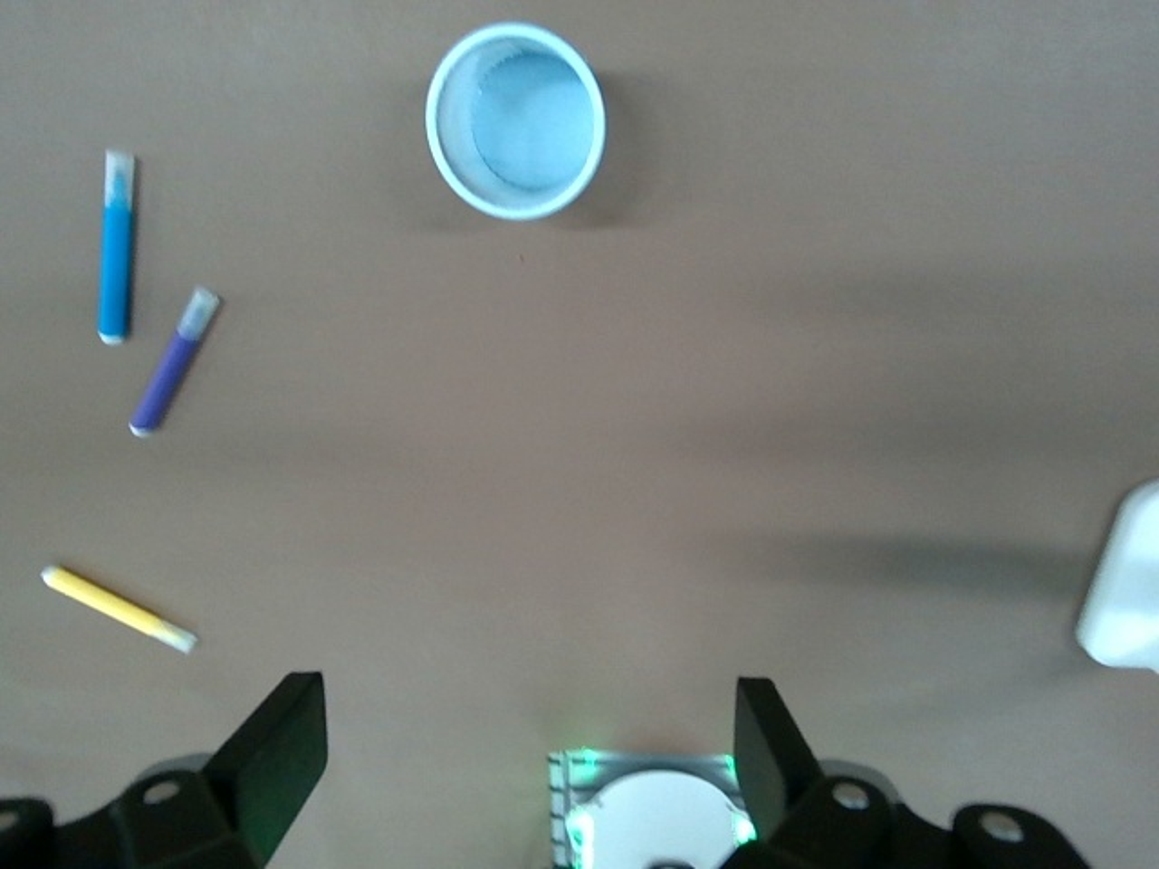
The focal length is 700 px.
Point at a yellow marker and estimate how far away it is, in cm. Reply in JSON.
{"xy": [118, 607], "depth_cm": 60.4}
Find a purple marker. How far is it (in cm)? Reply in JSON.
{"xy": [172, 359], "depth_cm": 50.9}
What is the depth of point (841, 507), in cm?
53.6
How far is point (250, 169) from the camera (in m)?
0.457
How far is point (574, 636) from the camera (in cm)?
59.9
